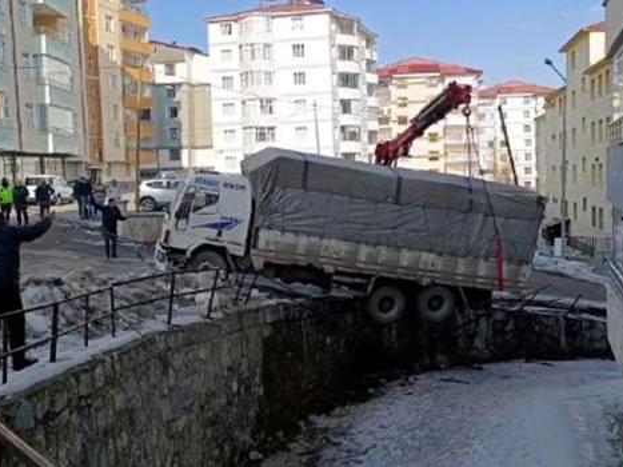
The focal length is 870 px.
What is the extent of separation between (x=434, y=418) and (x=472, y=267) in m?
3.32

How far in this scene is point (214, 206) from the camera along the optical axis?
61.0 ft

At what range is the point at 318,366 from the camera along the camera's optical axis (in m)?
18.8

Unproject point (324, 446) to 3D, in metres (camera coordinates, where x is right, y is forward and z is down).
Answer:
(0.24, 15.54, 3.82)

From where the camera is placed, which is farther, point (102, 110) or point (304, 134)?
point (304, 134)

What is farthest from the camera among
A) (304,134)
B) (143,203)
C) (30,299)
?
(304,134)

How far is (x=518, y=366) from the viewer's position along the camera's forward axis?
22.1 metres

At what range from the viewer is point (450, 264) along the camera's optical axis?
715 inches

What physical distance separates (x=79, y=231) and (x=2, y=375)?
22.1 metres

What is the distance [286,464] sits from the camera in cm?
1437

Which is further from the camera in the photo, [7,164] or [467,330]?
[7,164]

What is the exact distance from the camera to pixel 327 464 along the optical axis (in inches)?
566

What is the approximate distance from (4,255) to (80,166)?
48595 millimetres

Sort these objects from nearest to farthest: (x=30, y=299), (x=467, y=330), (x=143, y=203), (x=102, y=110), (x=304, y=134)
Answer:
1. (x=30, y=299)
2. (x=467, y=330)
3. (x=143, y=203)
4. (x=102, y=110)
5. (x=304, y=134)

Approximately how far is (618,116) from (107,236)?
45.2 feet

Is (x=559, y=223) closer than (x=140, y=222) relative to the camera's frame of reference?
No

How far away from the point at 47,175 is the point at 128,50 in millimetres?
23106

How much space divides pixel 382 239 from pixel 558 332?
7.52m

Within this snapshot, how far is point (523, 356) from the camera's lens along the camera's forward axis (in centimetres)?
2286

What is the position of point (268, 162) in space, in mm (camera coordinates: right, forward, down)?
(-870, 17713, -1458)

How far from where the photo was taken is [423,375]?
2124 cm

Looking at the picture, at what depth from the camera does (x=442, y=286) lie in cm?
1845

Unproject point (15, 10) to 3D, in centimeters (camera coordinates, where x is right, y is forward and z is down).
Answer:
(-1472, 4343, -1111)
